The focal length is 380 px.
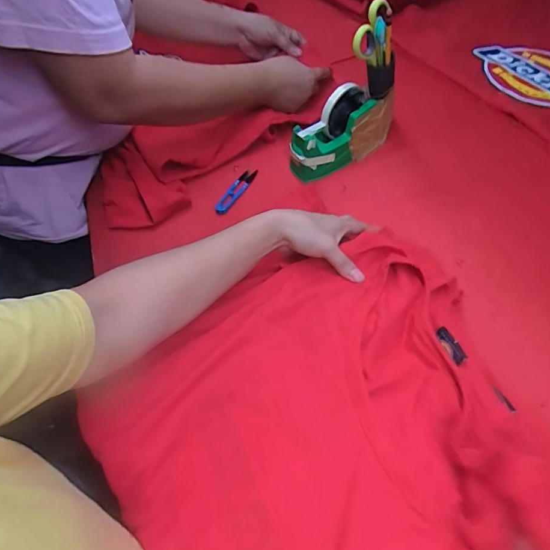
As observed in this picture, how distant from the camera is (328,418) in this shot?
14.55 inches

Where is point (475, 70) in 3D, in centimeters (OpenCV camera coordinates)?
(36.1, -36.9, 69.3)

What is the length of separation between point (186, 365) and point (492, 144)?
549 mm

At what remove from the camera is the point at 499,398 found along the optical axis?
1.205 feet

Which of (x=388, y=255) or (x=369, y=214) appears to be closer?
(x=388, y=255)

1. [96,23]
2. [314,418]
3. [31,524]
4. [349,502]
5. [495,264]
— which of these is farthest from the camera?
[495,264]

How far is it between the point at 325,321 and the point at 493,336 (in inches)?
8.38

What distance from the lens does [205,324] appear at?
1.396 ft

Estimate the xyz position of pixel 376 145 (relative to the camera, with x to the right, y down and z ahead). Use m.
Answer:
(0.164, -0.209, 0.621)

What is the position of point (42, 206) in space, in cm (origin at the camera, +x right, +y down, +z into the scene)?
(-37.1, -10.9, 60.9)

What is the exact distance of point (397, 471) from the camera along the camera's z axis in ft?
1.10

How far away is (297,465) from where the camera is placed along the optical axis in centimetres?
35.8

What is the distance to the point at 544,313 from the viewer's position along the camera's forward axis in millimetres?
467

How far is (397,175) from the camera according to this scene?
0.59 metres

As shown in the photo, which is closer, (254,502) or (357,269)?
(254,502)

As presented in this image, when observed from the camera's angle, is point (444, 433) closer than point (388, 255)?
Yes

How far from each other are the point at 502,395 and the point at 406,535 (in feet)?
0.53

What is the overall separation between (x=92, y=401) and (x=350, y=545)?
27.4 cm

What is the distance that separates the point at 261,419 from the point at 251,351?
2.69 inches

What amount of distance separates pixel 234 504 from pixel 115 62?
0.50 meters

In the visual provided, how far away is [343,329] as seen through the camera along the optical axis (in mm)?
394

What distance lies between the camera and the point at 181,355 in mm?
404

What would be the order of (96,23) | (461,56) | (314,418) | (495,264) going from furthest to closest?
(461,56) → (495,264) → (96,23) → (314,418)
